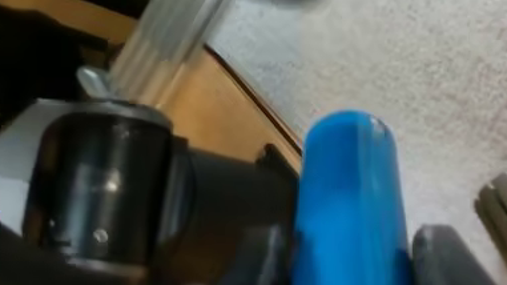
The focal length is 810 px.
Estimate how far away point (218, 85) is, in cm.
61.6
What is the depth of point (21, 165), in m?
0.440
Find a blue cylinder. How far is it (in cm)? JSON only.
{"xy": [350, 279], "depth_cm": 9.7}
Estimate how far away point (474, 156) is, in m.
0.431
